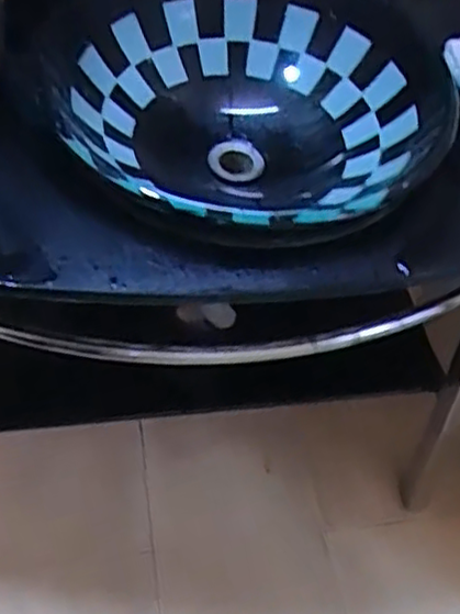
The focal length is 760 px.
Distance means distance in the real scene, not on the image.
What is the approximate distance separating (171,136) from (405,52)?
26.9 cm

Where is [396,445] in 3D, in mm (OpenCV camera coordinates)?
(277, 230, 1264)

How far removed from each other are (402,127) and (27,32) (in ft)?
1.569

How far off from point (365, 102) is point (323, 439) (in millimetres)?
612

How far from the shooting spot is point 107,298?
637mm

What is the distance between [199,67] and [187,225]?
1.040 feet

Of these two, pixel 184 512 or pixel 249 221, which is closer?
pixel 249 221

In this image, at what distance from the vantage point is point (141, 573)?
123.8cm

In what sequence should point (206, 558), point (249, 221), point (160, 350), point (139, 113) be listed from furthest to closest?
1. point (206, 558)
2. point (139, 113)
3. point (160, 350)
4. point (249, 221)

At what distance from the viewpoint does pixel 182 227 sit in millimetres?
678

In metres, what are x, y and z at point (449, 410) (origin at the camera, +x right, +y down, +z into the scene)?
(0.327, 0.154, 1.136)

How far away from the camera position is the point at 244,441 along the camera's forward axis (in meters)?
1.273

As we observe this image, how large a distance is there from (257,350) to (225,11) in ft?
1.328

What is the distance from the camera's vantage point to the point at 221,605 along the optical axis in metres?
1.232

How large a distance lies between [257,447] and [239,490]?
0.078 metres

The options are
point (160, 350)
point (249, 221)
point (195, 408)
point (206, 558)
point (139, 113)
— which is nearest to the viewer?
point (249, 221)

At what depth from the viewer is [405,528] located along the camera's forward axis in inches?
51.10

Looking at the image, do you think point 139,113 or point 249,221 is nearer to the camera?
point 249,221

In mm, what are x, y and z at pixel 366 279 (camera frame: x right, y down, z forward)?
(118, -24, 667)

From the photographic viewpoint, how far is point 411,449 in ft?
4.140

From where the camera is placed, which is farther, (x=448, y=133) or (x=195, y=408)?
(x=195, y=408)

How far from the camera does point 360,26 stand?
2.849ft

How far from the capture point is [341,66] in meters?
0.891
